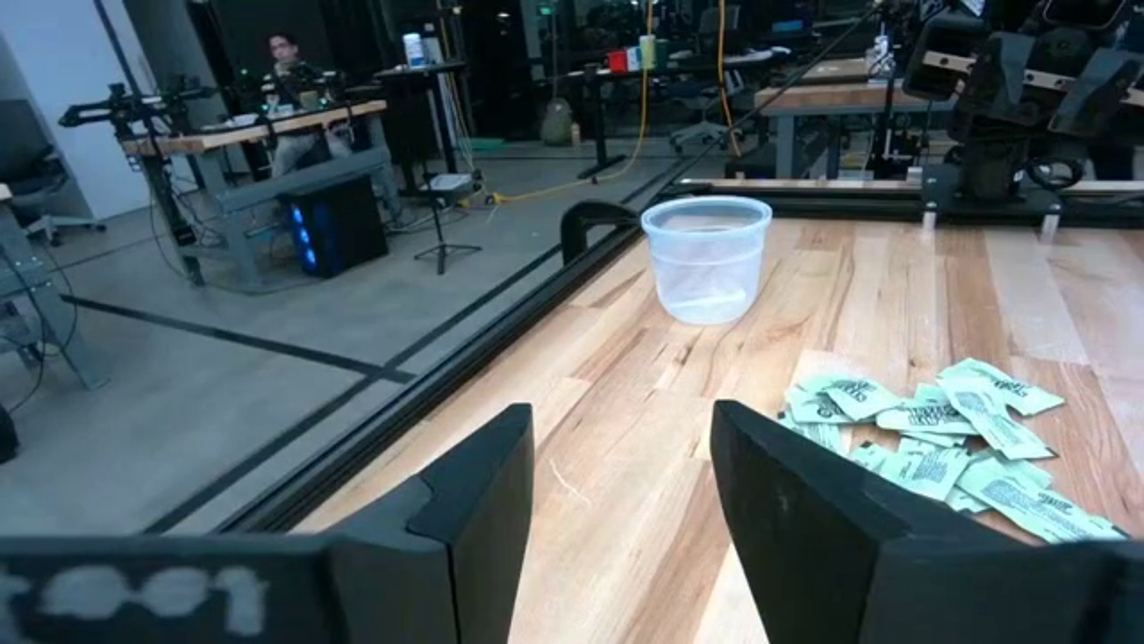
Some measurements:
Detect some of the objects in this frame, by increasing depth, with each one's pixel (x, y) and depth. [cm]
- green white packet: [1051, 517], 26.7 cm
- wooden workbench: [630, 537], 28.9 cm
- green white packet: [933, 474], 29.7 cm
- green white packet: [930, 417], 33.8 cm
- green white packet: [1025, 398], 35.0 cm
- green white packet: [971, 398], 35.2 cm
- green white packet: [805, 406], 36.4 cm
- green white packet: [858, 398], 36.5 cm
- clear plastic container: [706, 253], 44.4 cm
- wooden workbench: [855, 95], 150.3 cm
- wooden workbench: [197, 144], 254.2 cm
- black computer tower: [336, 228], 321.3 cm
- black office chair: [703, 95], 358.0 cm
- white bottle: [412, 43], 367.9 cm

